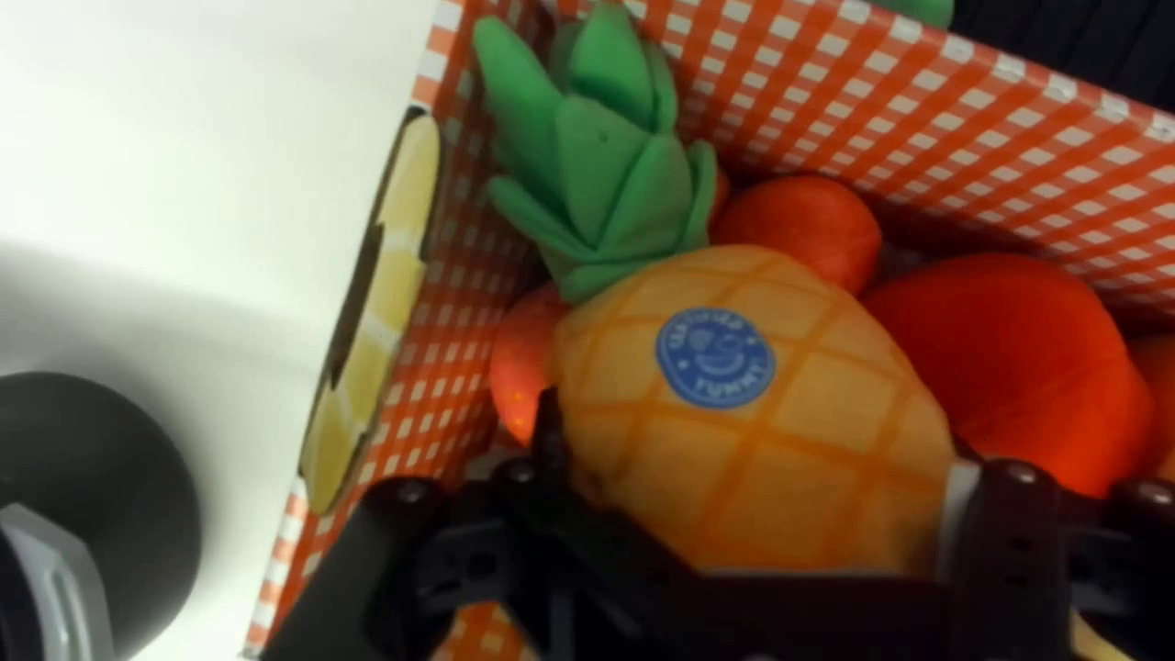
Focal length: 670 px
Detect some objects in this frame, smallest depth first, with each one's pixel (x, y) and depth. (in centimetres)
1. red checkered box: [955, 143]; 15.7 cm
2. red plush toy: [1022, 359]; 16.8 cm
3. red plush toy: [819, 222]; 18.0 cm
4. red plush toy: [518, 375]; 18.8 cm
5. black cylindrical object: [99, 509]; 20.0 cm

